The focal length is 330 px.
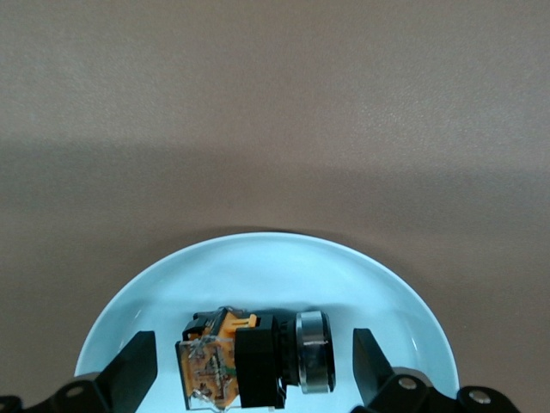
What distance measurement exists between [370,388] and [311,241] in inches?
2.42

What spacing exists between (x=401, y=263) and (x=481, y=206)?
0.153 feet

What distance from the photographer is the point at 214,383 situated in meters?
0.14

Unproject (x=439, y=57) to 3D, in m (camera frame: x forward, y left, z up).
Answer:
(0.145, -0.071, 0.067)

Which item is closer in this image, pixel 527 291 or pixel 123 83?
pixel 123 83

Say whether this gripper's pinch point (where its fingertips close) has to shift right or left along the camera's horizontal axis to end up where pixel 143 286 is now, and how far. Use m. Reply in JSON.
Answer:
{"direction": "left", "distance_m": 0.051}

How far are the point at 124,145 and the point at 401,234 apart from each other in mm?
136

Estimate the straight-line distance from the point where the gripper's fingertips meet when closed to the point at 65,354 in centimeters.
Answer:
10.0

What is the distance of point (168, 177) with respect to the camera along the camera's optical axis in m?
0.15

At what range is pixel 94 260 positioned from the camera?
0.525ft

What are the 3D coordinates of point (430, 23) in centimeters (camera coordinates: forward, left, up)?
(14.2, -6.6, 8.0)

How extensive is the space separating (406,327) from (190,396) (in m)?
0.11

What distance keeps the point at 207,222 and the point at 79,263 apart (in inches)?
2.61

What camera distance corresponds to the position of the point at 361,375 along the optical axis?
13.4 cm

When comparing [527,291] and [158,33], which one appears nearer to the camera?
[158,33]

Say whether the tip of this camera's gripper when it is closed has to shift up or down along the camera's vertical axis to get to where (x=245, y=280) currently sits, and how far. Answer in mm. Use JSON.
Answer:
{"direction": "up", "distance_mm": 28}

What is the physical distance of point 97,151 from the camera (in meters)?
0.15

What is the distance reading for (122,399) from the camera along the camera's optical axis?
117mm

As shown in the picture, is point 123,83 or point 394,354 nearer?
point 123,83

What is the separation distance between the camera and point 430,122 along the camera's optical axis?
150 millimetres

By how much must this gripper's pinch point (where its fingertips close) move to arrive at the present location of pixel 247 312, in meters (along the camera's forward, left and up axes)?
(0.001, 0.005, 0.011)

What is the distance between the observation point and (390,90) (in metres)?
0.15

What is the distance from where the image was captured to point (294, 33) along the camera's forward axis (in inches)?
5.61

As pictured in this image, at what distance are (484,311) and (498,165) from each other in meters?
0.07

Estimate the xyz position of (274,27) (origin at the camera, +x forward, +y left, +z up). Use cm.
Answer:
(14.2, 0.1, 7.8)
